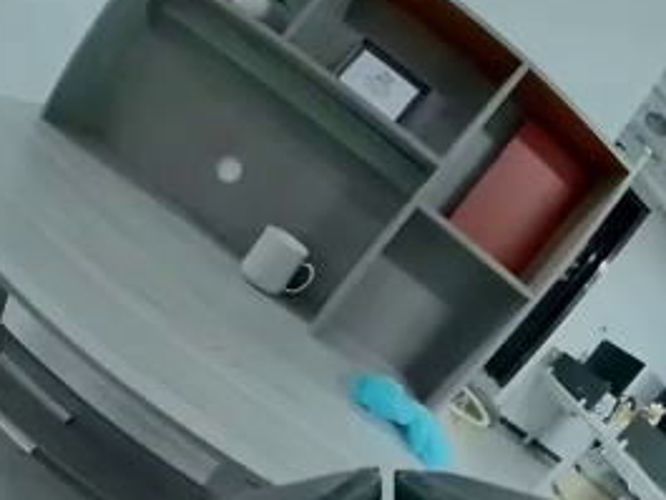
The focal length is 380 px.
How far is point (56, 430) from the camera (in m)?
0.543
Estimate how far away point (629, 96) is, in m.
0.662
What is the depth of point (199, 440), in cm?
27.8
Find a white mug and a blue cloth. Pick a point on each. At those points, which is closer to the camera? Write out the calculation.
White mug: pixel (277, 260), depth ≈ 60.9 cm
Blue cloth: pixel (378, 393), depth ≈ 52.0 cm
Compare the depths: 52.0 < 60.9
Closer: blue cloth
